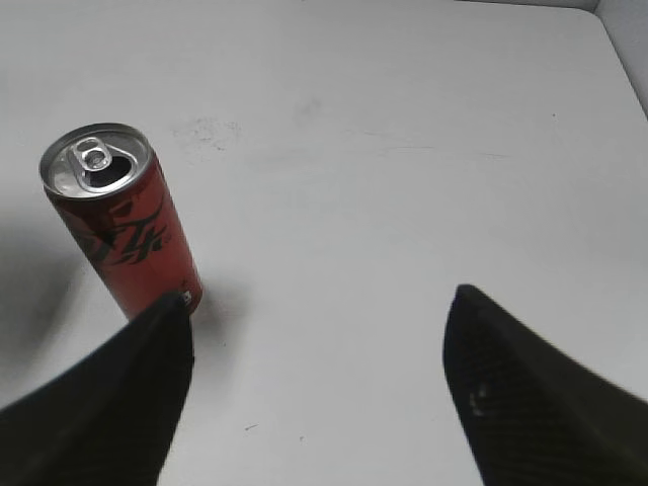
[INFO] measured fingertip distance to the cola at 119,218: 15 cm
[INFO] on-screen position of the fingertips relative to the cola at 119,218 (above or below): below
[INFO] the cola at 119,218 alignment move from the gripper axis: left 9 cm, down 2 cm
